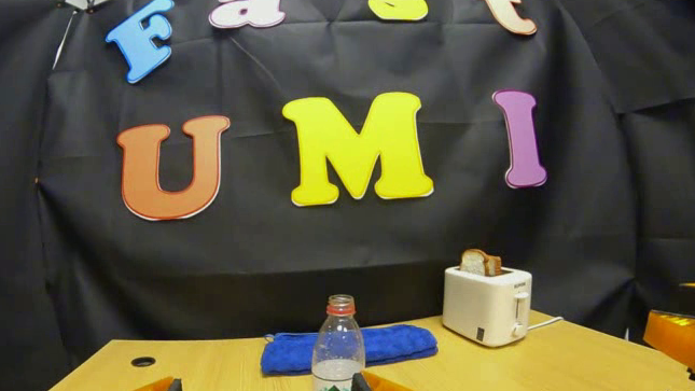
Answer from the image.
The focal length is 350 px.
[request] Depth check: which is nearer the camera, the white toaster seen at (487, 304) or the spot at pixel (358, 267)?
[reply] the white toaster seen at (487, 304)
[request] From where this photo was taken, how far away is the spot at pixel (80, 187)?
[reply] approximately 67.4cm
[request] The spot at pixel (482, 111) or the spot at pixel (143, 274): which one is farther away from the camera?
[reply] the spot at pixel (482, 111)
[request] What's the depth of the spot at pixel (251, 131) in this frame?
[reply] approximately 79.5cm
